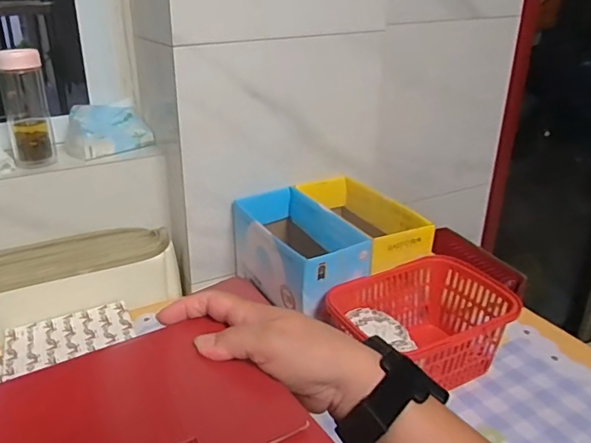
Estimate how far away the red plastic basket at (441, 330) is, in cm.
64.8
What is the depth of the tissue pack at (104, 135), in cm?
86.4
